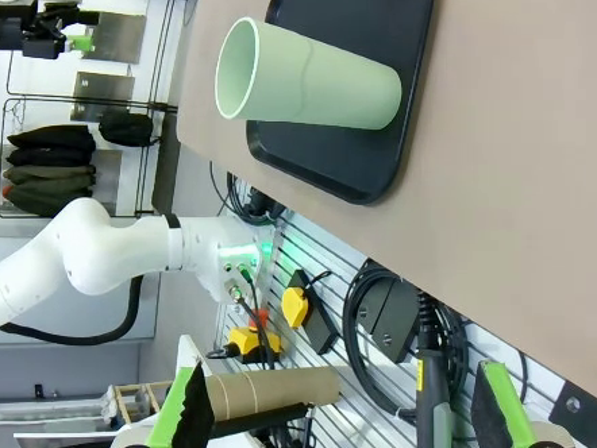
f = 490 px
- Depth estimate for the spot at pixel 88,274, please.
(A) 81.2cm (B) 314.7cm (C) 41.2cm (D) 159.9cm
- (A) 81.2cm
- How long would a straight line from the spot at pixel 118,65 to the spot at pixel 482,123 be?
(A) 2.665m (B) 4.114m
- (B) 4.114m
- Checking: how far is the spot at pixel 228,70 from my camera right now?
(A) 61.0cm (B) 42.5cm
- (B) 42.5cm
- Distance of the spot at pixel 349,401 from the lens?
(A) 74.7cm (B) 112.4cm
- (A) 74.7cm
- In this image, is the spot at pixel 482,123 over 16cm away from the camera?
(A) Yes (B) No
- (A) Yes
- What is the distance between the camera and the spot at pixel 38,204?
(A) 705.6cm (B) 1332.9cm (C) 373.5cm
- (C) 373.5cm
